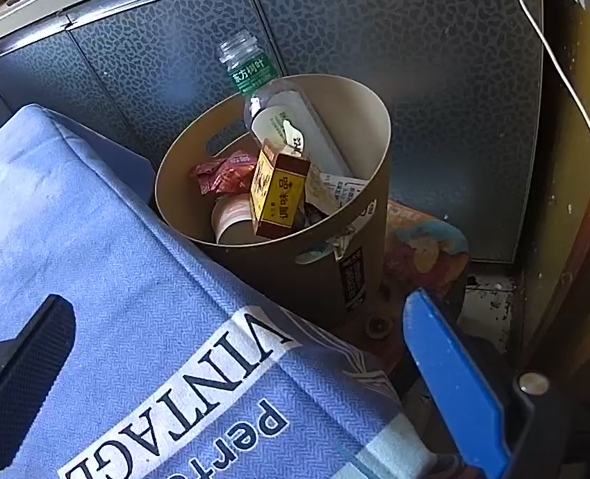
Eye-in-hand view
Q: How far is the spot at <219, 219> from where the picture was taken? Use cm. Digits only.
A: 38.2
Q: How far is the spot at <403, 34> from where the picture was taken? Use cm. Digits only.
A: 47.8
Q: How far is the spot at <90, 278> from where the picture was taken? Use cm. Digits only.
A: 26.3
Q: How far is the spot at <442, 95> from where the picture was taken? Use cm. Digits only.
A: 53.5
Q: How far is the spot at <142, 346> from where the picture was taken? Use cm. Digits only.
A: 23.1
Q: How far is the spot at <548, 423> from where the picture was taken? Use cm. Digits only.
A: 6.4
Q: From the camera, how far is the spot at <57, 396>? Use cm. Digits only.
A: 22.6
